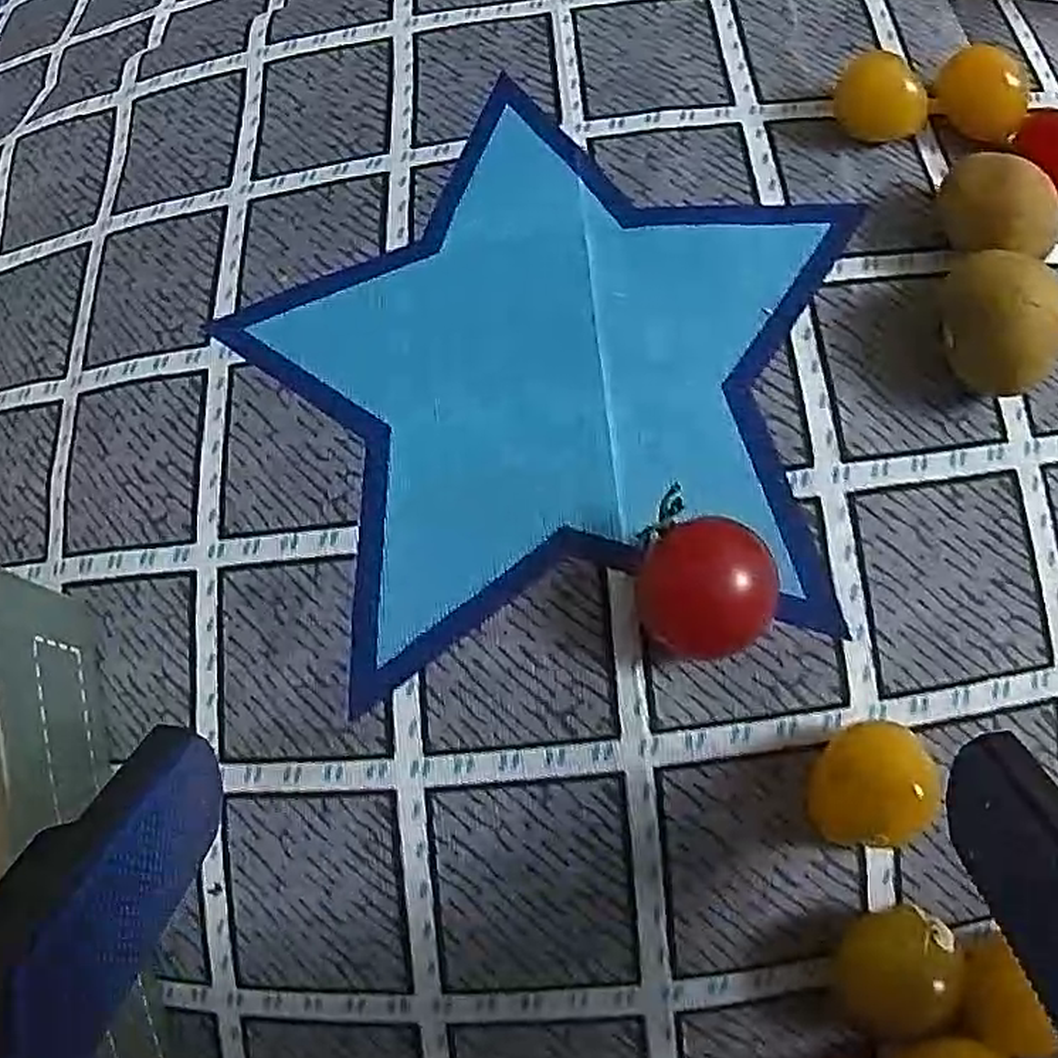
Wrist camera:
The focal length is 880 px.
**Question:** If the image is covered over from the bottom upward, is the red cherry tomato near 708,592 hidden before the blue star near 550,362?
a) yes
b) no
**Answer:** a

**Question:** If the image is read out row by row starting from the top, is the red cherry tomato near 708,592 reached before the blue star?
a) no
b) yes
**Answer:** a

